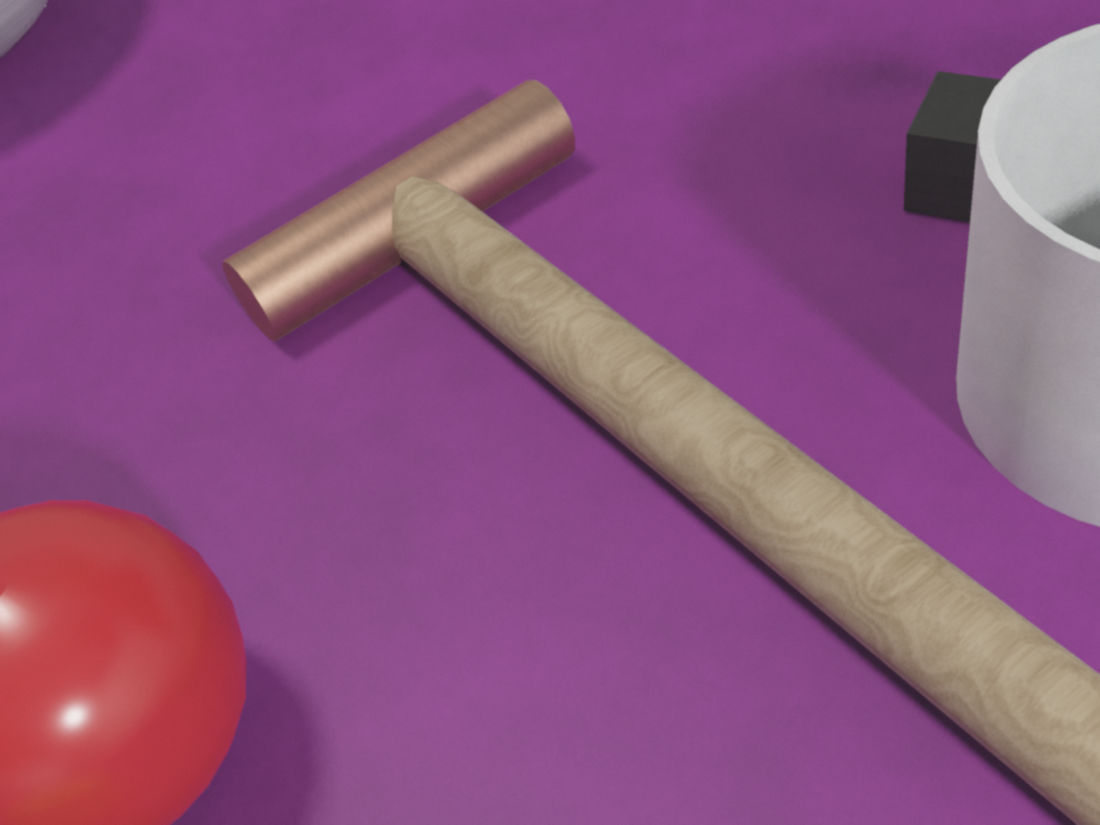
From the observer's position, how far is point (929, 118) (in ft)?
1.176

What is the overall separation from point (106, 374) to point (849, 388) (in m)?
0.213

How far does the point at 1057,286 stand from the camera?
0.260 metres

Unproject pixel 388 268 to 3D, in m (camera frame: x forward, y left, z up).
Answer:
(0.391, 0.048, 0.043)

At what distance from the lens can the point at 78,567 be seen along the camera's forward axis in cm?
25.3

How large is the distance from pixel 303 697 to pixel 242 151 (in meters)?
0.220

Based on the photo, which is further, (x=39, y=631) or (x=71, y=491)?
(x=71, y=491)

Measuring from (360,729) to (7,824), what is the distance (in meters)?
0.078

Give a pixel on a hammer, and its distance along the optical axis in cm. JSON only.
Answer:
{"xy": [686, 433], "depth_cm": 30.6}

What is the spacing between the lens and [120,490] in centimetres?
35.7

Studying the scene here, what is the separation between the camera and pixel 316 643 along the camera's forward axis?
31.4 centimetres

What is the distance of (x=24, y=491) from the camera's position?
0.363 m

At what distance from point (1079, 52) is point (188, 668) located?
232mm

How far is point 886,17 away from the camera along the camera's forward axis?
0.442 meters

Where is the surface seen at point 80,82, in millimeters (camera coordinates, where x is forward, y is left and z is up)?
(501, 177, 124)

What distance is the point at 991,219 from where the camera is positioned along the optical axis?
0.895 ft

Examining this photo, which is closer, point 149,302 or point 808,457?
point 808,457

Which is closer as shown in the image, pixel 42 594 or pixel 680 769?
pixel 42 594
